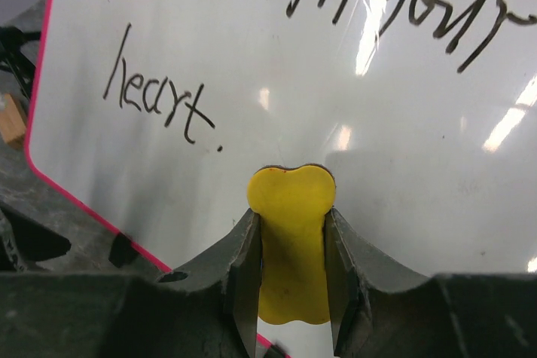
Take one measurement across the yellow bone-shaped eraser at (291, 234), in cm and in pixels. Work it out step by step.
True size ≈ 6.3 cm
Endpoints: (290, 170), (293, 320)
Apparent size = sqrt((293 - 290)^2 + (320 - 170)^2) = 150 px
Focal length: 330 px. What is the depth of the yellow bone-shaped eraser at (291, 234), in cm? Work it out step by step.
Depth = focal length * true size / apparent size = 330 * 6.3 / 150 = 13.9 cm
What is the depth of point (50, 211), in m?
0.319
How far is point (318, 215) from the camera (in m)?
0.132
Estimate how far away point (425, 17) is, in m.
0.165
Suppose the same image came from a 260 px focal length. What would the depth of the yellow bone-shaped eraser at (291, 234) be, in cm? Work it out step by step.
Depth = focal length * true size / apparent size = 260 * 6.3 / 150 = 10.9 cm
